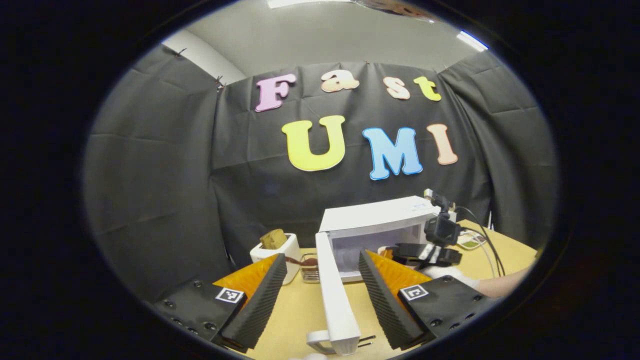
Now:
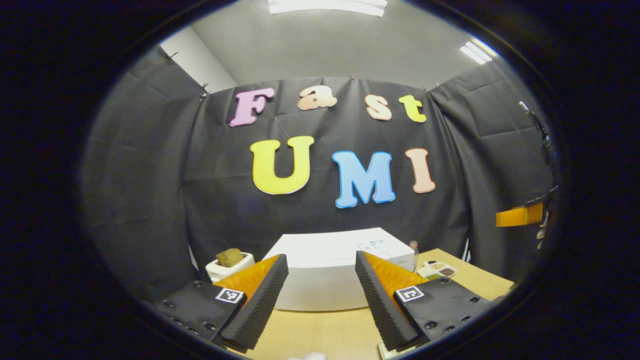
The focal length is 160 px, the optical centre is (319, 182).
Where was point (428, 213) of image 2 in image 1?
[453, 183]
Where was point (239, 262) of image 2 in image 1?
[284, 243]
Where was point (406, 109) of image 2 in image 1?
[421, 89]
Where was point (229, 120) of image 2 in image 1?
[254, 106]
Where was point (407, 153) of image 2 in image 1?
[428, 128]
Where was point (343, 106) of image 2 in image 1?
[365, 88]
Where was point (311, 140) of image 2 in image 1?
[342, 118]
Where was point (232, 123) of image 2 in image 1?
[257, 108]
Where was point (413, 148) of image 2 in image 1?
[433, 124]
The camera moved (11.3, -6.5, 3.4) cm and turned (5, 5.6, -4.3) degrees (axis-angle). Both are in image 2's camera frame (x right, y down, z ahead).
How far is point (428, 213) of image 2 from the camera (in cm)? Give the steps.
Same point in image 1: (453, 183)
Lens distortion: too large to triangulate
Depth by eye ≈ 82.3 cm
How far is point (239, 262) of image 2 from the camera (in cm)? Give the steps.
Same point in image 1: (284, 243)
Lens distortion: too large to triangulate
Depth by eye ≈ 50.7 cm
